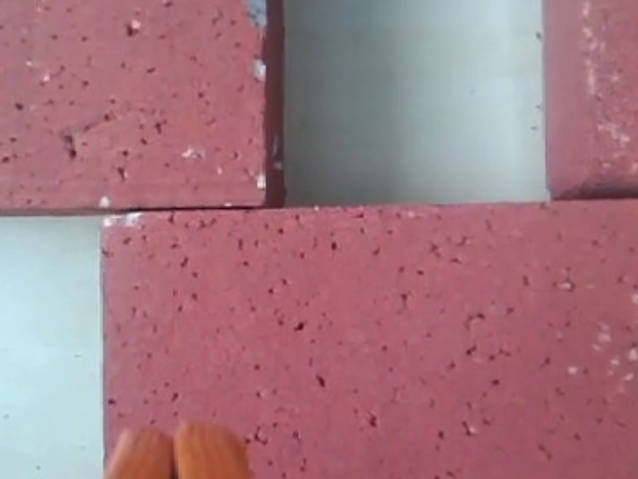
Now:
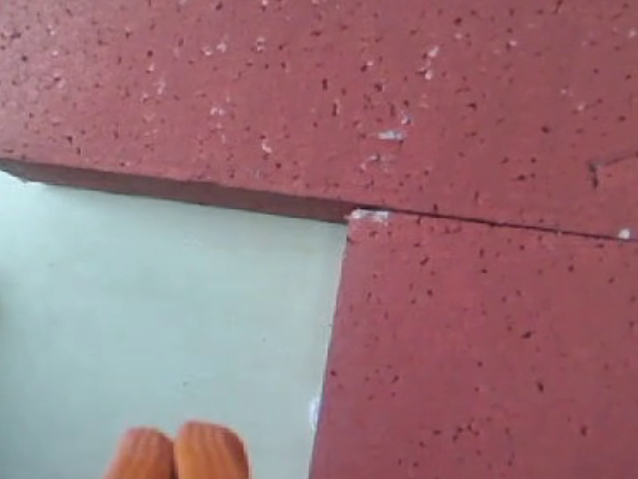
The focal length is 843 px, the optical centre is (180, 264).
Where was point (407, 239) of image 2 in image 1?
[162, 241]
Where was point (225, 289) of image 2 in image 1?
[28, 309]
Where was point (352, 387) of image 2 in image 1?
[132, 413]
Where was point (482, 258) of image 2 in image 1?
[241, 249]
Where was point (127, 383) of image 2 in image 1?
out of view
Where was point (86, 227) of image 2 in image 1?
out of view
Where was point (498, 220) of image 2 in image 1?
[250, 205]
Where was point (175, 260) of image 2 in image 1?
out of view
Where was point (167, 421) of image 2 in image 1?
out of view
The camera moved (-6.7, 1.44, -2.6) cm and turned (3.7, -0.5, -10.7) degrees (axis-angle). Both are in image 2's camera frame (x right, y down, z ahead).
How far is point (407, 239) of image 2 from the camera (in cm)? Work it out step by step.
Same point in image 1: (162, 241)
Lens distortion: small
Corrected for the turn = (162, 241) rotated by (-3.7, 0.5, 10.7) degrees = (169, 293)
Parallax in x = 169 - 407 = -238 px
Pixels from centre = 169 - 180 = -11 px
Depth = (focal length * move right - pixels from centre * move ahead) / parallax = (843 * (-6.7) - (-11) * (-2.6)) / (-238) = (-5648.1 - 28.6) / (-238) = -5676.7 / (-238) = 23.9 cm
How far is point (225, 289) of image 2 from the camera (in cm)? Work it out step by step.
Same point in image 1: (28, 309)
Lens distortion: small
Corrected for the turn = (28, 309) rotated by (-3.7, 0.5, 10.7) degrees = (24, 335)
Parallax in x = 24 - 225 = -201 px
Pixels from centre = 24 - 180 = -156 px
Depth = (focal length * move right - pixels from centre * move ahead) / parallax = (843 * (-6.7) - (-156) * (-2.6)) / (-201) = (-5648.1 - 405.6) / (-201) = -6053.7 / (-201) = 30.1 cm
